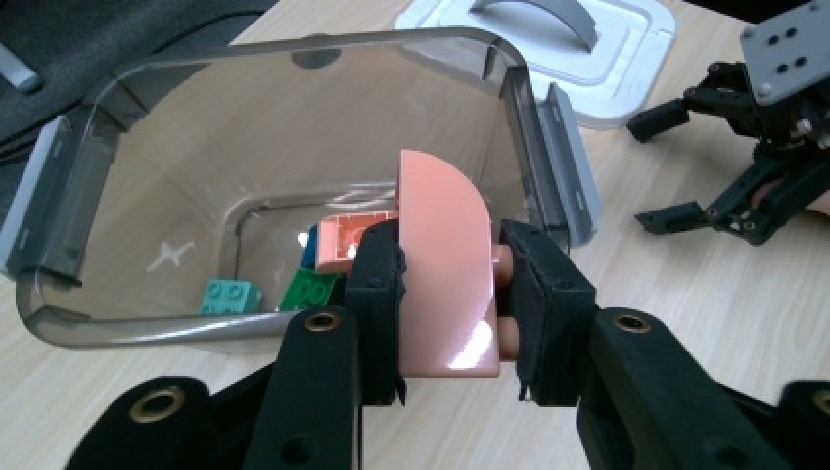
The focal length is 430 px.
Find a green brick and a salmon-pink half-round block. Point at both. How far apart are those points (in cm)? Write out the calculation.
Green brick: at (231, 296), depth ≈ 28.1 cm
Salmon-pink half-round block: at (447, 304), depth ≈ 9.2 cm
Difference in the image plane ≈ 13.1 cm
Depth difference = 28.1 − 9.2 = 18.9 cm
Distance = √(difference in the image plane² + depth difference²) = √(13.1² + 18.9²) = 23.0 cm
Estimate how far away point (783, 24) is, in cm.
22.8
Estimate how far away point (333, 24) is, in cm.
43.4
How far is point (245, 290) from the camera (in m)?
0.285
